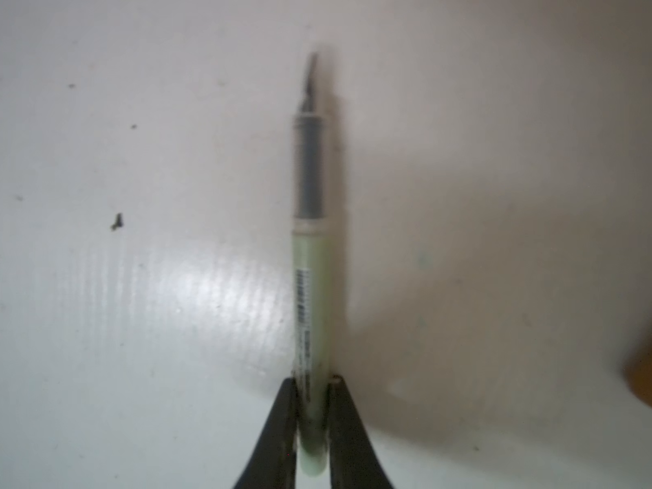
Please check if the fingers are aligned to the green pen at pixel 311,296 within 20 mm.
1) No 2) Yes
1)
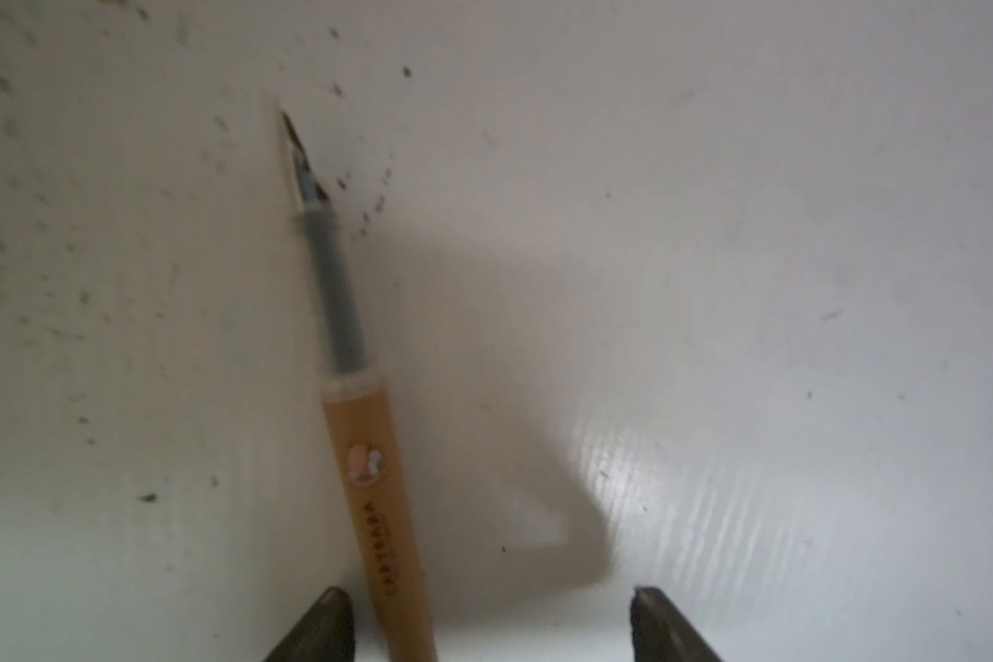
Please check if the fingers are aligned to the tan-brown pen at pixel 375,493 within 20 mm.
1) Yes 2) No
2)
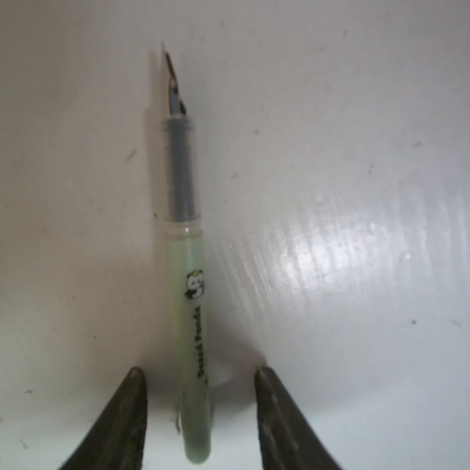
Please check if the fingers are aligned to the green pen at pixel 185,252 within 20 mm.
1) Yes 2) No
2)
